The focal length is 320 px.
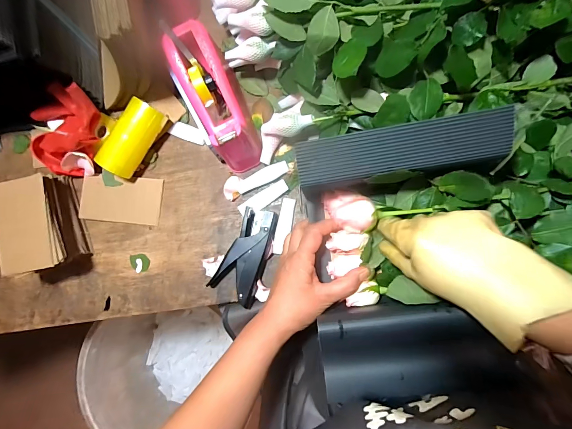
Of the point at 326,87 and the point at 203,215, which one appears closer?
the point at 326,87

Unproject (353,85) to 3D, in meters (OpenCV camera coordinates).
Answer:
(0.096, -0.185, 0.455)

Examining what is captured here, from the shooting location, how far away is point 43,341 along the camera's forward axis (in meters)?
1.547

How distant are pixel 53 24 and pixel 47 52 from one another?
0.175 ft

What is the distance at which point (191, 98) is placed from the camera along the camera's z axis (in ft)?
1.518

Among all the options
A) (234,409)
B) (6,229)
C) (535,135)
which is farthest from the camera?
(6,229)

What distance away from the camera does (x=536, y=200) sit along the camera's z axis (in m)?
0.341

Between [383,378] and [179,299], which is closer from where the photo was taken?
[383,378]

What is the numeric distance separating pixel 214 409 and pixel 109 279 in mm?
315

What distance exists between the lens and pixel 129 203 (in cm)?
53.2

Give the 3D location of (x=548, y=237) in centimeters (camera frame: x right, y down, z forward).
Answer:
(25.3, 2.2, 30.8)

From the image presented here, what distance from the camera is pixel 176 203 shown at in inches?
20.91

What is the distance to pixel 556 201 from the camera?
0.360 m

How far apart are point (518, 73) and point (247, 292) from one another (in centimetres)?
49.4

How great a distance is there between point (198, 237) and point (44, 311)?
29.1cm

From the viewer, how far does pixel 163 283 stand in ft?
1.717

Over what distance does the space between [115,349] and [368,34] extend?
45.77 inches

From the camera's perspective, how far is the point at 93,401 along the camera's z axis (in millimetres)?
983

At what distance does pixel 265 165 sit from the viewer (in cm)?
51.1

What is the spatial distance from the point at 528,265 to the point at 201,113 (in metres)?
0.425

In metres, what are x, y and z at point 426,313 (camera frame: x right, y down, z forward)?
(0.138, 0.098, 0.315)

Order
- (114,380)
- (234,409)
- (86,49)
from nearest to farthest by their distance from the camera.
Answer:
(234,409)
(86,49)
(114,380)

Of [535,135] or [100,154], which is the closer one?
[535,135]
